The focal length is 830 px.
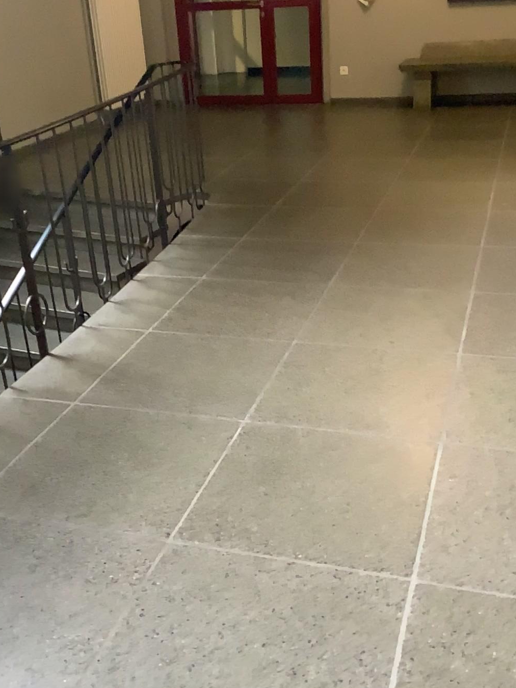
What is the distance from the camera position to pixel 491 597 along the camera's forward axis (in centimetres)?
207

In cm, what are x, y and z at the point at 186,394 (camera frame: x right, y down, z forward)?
(-27, 19, 315)

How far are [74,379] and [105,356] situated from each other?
0.22 m

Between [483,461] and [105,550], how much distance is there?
3.91ft

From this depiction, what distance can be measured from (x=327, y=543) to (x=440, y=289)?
6.31ft

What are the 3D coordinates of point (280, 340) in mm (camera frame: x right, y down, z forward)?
(96, -16, 3533)

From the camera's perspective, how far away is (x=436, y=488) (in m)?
2.51

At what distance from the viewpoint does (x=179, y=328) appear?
3.72 m

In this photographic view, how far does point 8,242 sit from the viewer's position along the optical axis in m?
3.15

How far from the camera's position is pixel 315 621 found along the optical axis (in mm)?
2048

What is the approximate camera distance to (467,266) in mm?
4179

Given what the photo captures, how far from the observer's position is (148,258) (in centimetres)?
466

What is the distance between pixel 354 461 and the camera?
105 inches

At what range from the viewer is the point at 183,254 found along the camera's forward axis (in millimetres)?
4660

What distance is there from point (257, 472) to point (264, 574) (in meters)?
0.48

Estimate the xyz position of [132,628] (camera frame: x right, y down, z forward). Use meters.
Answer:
(-0.31, 0.70, 2.07)
